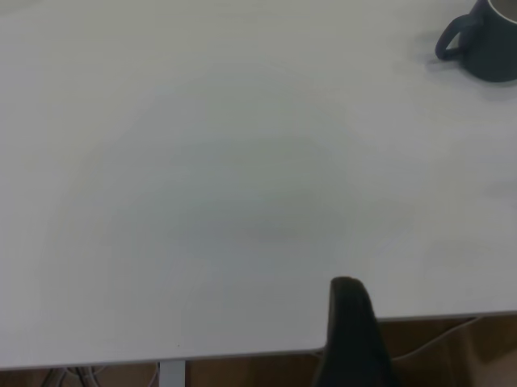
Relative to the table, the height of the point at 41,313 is 0cm.
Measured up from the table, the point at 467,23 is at 7cm.
